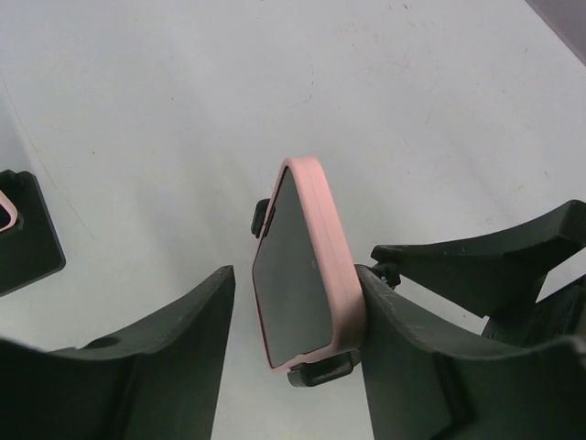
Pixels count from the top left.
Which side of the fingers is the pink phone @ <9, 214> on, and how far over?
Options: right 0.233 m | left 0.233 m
left 0.233 m
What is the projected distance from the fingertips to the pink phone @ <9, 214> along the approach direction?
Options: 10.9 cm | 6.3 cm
10.9 cm
